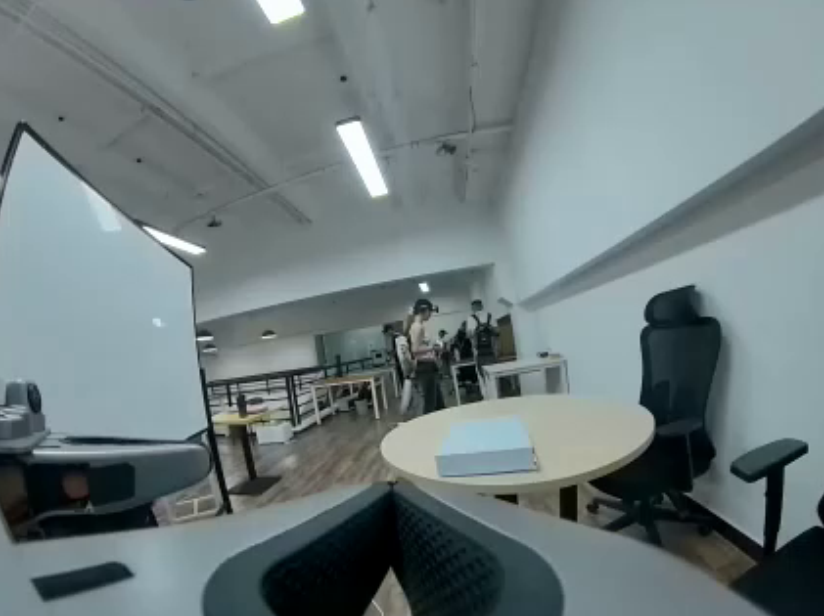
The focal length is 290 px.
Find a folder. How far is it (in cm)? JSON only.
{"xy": [486, 448], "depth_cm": 70.5}
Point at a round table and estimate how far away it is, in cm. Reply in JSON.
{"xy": [599, 429], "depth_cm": 79.6}
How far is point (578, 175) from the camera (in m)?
1.575
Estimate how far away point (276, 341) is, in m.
5.539
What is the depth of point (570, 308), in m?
2.430
